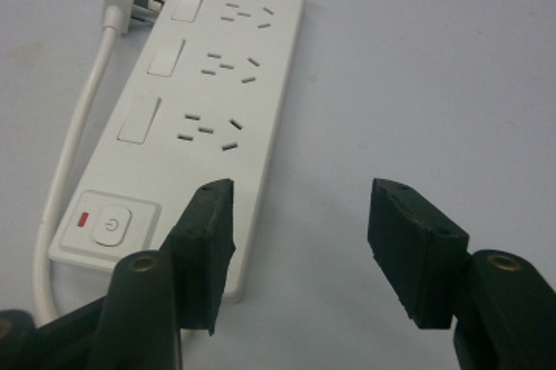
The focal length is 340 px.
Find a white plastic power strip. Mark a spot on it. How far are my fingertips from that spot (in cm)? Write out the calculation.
Where the fingertips would meet: pixel (297, 204), depth: about 11.2 cm
White plastic power strip: pixel (189, 134), depth: about 17.3 cm
Ahead = object depth - fingertip depth = 17.3 - 11.2 = 6.1 cm
Right of the fingertips: about -5.1 cm
Down from the fingertips: about -3.2 cm
Distance = sqrt(ahead^2 + right^2 + down^2) = sqrt(6.1^2 + (-5.1)^2 + (-3.2)^2) = 8.6 cm
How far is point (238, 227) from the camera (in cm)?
15.3
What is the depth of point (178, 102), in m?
0.180
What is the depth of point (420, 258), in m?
0.073
